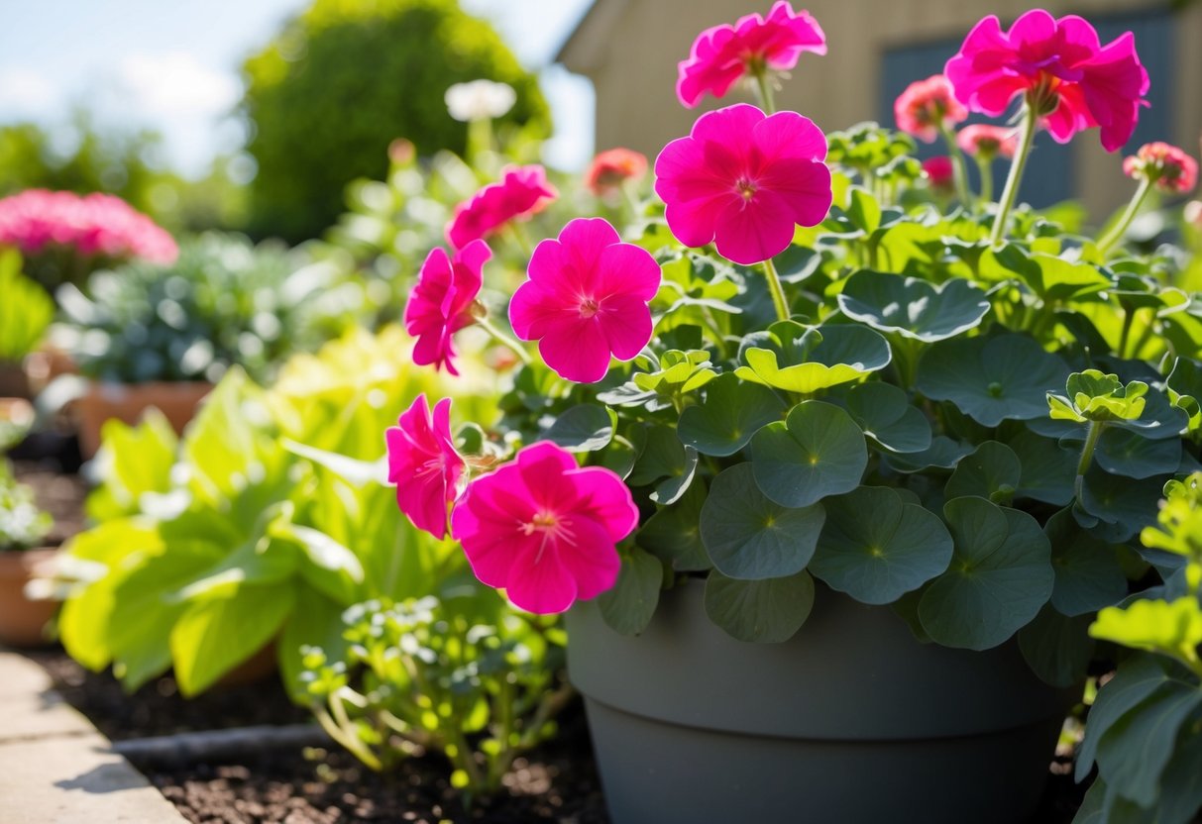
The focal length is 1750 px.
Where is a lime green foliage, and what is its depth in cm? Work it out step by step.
Location: (252, 523)
Edge pixels: (71, 653), (435, 385)
Size in pixels = √((435 − 71)² + (653 − 385)²) = 452 px
True size ≈ 44.2 cm
Distance = focal length × true size / size in pixels = 1750 × 44.2 / 452 = 171.1 cm
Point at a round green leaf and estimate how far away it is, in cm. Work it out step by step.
Location: (992, 376)
Edge pixels: (919, 372), (1064, 381)
Size in pixels = √((1064 − 919)² + (381 − 372)²) = 145 px
True size ≈ 10.6 cm
Distance = focal length × true size / size in pixels = 1750 × 10.6 / 145 = 127.9 cm
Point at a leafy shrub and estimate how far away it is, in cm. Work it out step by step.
Location: (203, 314)
Edge pixels: (71, 331), (353, 294)
Size in pixels = √((353 − 71)² + (331 − 294)²) = 284 px
True size ≈ 47.4 cm
Distance = focal length × true size / size in pixels = 1750 × 47.4 / 284 = 292.1 cm
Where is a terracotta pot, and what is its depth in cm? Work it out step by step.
Location: (135, 406)
Edge pixels: (79, 418), (212, 389)
Size in pixels = √((212 − 79)² + (418 − 389)²) = 136 px
True size ≈ 21.2 cm
Distance = focal length × true size / size in pixels = 1750 × 21.2 / 136 = 272.8 cm
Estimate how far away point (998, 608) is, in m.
1.18
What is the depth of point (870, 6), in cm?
390.8
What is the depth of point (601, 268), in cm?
117.3
